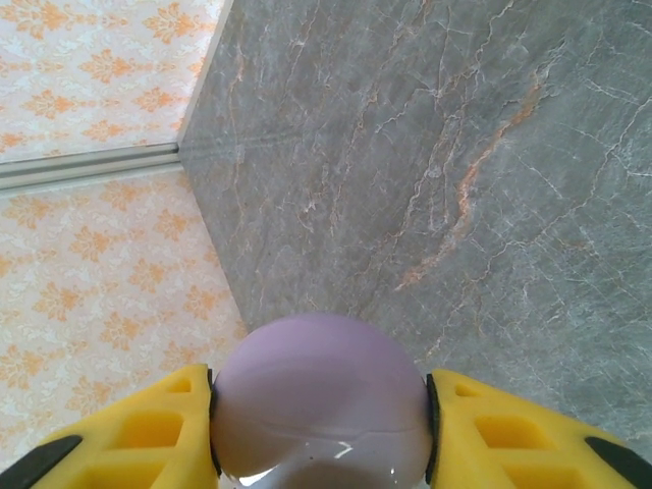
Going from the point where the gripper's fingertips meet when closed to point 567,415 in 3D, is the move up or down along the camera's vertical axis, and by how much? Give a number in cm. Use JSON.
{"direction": "down", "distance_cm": 6.4}

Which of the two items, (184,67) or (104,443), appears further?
(184,67)

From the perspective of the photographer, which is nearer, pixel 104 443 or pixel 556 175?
pixel 104 443

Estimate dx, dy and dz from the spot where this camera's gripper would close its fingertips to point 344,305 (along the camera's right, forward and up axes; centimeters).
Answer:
(1.3, 28.1, -2.5)

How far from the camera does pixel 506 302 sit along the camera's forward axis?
0.237 m

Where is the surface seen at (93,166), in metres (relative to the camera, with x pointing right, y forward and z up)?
(-0.371, 0.619, 0.117)

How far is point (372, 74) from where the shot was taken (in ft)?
0.894

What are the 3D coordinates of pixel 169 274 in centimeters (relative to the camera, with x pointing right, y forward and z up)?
(-26.3, 65.0, -5.5)

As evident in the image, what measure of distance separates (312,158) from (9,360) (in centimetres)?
49.4

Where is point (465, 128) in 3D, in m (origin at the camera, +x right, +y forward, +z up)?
(0.078, 0.229, 0.065)

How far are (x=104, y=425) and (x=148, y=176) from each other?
68.9 centimetres

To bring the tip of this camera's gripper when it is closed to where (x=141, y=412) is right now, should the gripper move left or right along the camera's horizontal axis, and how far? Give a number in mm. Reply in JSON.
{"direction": "left", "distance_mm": 34}

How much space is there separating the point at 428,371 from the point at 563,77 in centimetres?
21.9

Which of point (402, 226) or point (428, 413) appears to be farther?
point (402, 226)

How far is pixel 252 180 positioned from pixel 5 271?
15.16 inches

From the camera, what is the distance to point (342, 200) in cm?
33.5

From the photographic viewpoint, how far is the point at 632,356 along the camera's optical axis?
190mm

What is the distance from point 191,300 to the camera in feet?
2.147

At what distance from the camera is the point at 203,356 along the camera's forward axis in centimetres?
63.7

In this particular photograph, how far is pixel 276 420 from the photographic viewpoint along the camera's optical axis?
0.076 meters

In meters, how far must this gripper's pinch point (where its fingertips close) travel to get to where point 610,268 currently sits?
0.164

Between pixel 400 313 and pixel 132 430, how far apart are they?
26.6 cm

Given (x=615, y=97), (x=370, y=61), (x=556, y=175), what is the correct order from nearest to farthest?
(x=615, y=97) < (x=556, y=175) < (x=370, y=61)

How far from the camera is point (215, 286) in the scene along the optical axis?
26.80 inches

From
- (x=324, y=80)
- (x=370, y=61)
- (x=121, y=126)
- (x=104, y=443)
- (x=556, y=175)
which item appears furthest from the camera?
(x=121, y=126)

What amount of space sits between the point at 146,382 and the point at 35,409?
0.134 m

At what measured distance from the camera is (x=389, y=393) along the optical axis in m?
0.078
